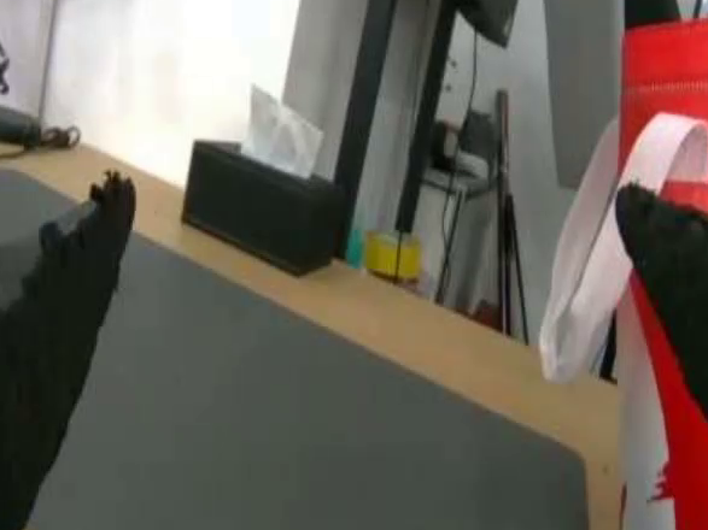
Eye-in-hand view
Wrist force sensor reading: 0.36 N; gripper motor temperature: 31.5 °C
1. Distance of pixel column 259, row 194 from the lens?
about 80.6 centimetres
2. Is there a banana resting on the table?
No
3. Determine the distance from pixel column 161, row 230 to the black tissue box at column 262, row 208.
about 14.0 centimetres
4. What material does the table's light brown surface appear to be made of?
Wood or wood laminate
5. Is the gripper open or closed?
Open
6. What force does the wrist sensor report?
The wrist force sensor reports 0.36 N.
